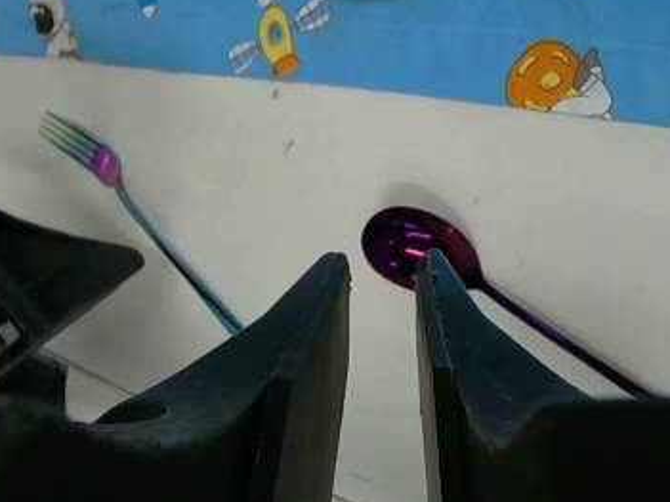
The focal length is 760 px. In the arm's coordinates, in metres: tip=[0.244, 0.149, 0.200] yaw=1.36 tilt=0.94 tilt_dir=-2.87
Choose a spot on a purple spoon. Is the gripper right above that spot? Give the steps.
Purple spoon: at (397, 235)
Where the gripper would land: (639, 182)
Gap right in the picture: about -0.100 m
Gap up in the picture: about -0.025 m
Picture right, in the arm's axes = (cos(yaw), sin(yaw)) = (cos(1.36), sin(1.36)) = (0.209, 0.978)
Picture up, in the arm's axes = (-sin(yaw), cos(yaw)) = (-0.978, 0.209)
Move = gap right * picture right + gap up * picture up = -0.100 * (0.209, 0.978) + (-0.025) * (-0.978, 0.209) = (0.004, -0.103) m
Goal = tip + move = (0.244, 0.149) + (0.004, -0.103) = (0.248, 0.046) m
Length of the move = sqrt(0.004^2 + (-0.103)^2) = 0.103 m
Lined up (within 0.02 m)? 0.103 >= 0.02, so no
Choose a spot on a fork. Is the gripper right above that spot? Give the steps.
Fork: at (67, 138)
Where the gripper would land: (639, 182)
Gap right in the picture: about -0.367 m
Gap up in the picture: about 0.014 m
Picture right, in the arm's axes = (cos(yaw), sin(yaw)) = (cos(1.36), sin(1.36)) = (0.209, 0.978)
Picture up, in the arm's axes = (-sin(yaw), cos(yaw)) = (-0.978, 0.209)
Move = gap right * picture right + gap up * picture up = -0.367 * (0.209, 0.978) + 0.014 * (-0.978, 0.209) = (-0.090, -0.356) m
Goal = tip + move = (0.244, 0.149) + (-0.090, -0.356) = (0.154, -0.207) m
Length of the move = sqrt((-0.090)^2 + (-0.356)^2) = 0.367 m
Lined up (within 0.02 m)? 0.367 >= 0.02, so no
